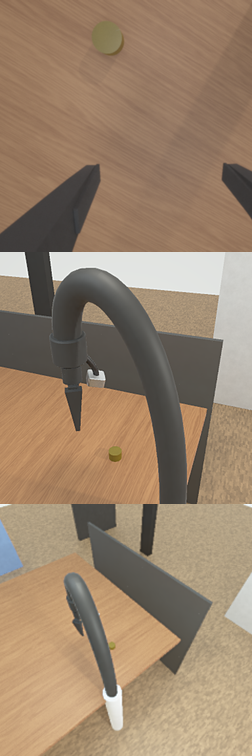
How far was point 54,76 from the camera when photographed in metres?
0.30

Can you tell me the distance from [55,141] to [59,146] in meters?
0.01

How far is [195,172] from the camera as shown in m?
0.31

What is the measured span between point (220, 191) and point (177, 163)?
8.9 centimetres

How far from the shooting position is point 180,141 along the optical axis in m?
0.30

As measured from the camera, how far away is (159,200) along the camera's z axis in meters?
0.33

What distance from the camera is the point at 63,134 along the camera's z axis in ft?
1.05

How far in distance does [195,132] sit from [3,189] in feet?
1.10

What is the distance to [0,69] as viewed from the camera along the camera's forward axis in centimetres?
30.6

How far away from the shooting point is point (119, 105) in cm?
30.0

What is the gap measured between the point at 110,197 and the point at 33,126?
17.0 cm

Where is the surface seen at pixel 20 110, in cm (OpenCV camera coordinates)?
(-16.1, -2.4, 31.8)

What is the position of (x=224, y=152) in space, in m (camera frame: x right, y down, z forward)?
(0.154, 0.041, 0.299)

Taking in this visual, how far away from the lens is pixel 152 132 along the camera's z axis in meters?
0.30

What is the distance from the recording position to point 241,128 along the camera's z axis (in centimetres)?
28.7

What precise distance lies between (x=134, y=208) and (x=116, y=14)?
303 millimetres

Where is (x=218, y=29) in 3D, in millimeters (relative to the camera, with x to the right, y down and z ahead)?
(126, -131, 259)
